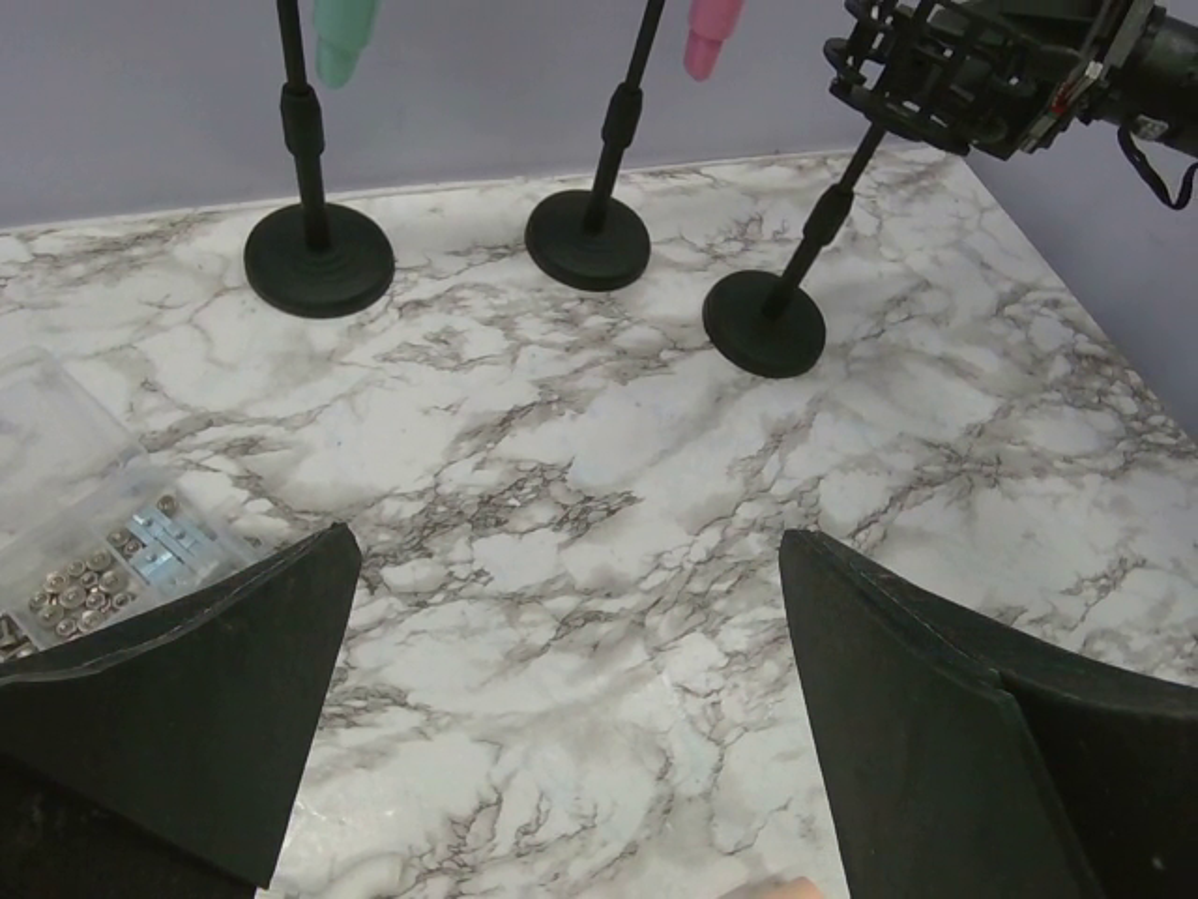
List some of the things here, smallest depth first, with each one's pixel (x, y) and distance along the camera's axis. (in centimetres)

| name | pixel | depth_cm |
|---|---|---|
| clear plastic organizer box | [94, 534] | 43.2 |
| black round-base stand | [356, 270] | 55.9 |
| black round-base stand | [764, 324] | 62.3 |
| black round-base stand | [583, 240] | 62.3 |

